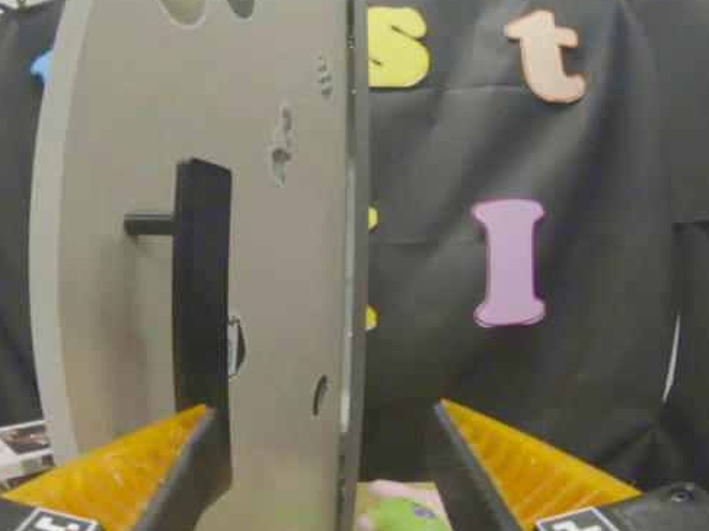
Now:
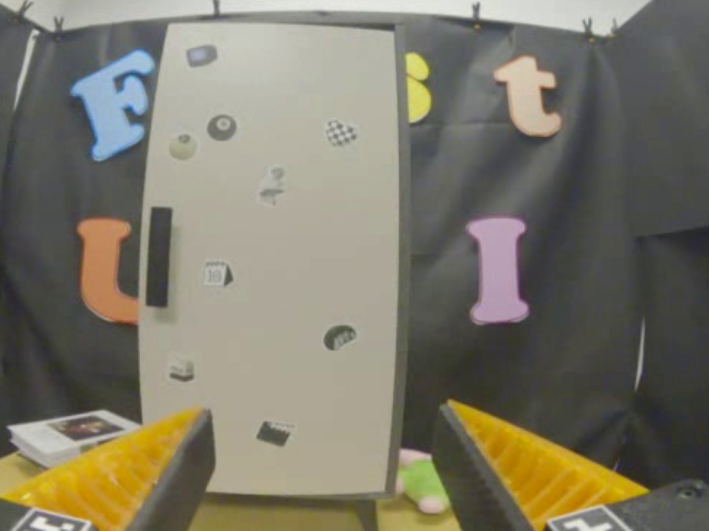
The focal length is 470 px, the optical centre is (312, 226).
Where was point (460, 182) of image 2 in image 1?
[465, 156]
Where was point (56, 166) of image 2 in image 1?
[18, 152]
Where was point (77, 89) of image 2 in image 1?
[38, 67]
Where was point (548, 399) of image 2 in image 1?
[568, 416]
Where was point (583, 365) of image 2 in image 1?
[610, 377]
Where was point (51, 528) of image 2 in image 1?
on the gripper
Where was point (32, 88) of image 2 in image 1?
out of view
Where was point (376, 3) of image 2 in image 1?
out of view
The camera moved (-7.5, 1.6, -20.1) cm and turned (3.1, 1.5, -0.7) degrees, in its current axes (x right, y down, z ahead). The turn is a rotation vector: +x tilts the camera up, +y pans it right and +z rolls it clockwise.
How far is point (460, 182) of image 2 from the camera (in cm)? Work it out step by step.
Match in image 1: (465, 156)
Lens distortion: too large to triangulate
Depth ≈ 112.1 cm
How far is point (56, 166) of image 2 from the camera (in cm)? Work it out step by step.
Match in image 1: (18, 152)
Lens distortion: too large to triangulate
Depth ≈ 121.9 cm
